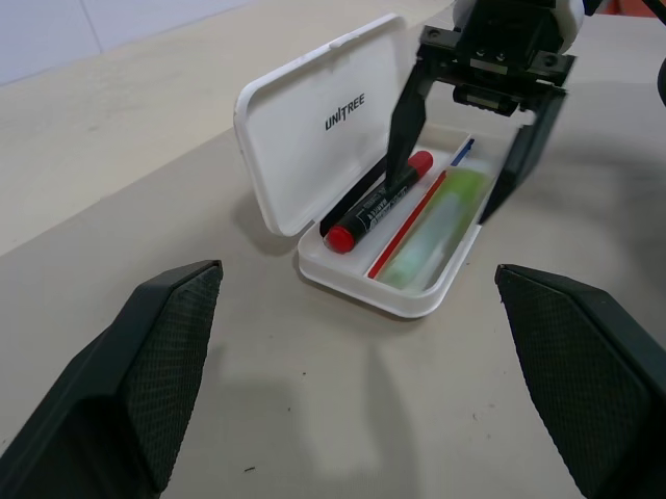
From the viewpoint of this photo, the red marker at (380, 201) is 26 cm away.
From the camera's viewpoint, the farther of the point at (274, 309) and the point at (339, 103) is the point at (339, 103).
The point at (280, 267) and the red marker at (380, 201) sit about 8 cm from each other.
Of the point at (564, 63) and the point at (176, 347), the lower depth value goes to the point at (176, 347).
Looking through the camera, the point at (343, 372) is about 19 cm away.
Relative to the camera, the point at (23, 238) sits at a depth of 28 cm.
Seen from the camera, the point at (280, 267) lies at a depth of 24 cm.
